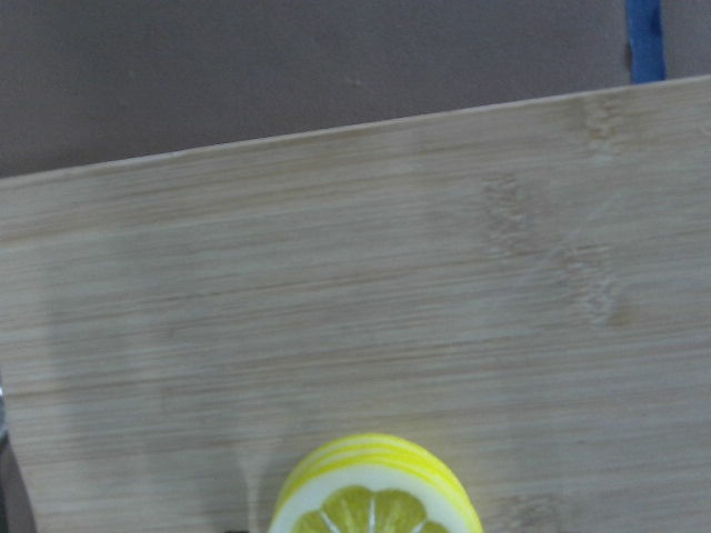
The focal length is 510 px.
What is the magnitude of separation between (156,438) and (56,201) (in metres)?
0.083

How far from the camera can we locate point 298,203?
16.0 cm

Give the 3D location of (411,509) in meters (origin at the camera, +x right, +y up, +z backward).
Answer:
(0.015, -0.069, -0.144)

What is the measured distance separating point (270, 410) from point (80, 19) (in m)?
0.149

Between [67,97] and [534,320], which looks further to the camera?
[67,97]

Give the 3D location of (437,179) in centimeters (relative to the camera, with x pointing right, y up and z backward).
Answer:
(2.4, 2.6, -15.6)

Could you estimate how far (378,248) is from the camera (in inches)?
6.24

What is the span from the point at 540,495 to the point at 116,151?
0.595 feet

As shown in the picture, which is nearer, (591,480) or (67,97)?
(591,480)

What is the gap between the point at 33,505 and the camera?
170 millimetres

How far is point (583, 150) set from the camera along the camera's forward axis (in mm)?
153

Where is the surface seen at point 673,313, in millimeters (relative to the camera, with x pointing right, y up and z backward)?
(95, -15, -154)

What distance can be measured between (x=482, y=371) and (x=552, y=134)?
7.5 cm

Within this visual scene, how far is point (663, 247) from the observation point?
0.502 feet

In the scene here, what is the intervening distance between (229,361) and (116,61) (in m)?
0.111

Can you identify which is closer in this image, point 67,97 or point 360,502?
point 360,502

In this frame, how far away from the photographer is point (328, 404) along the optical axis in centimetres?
16.2

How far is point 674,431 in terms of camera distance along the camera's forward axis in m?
0.156

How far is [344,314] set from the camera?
0.526 feet

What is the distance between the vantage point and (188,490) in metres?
0.166
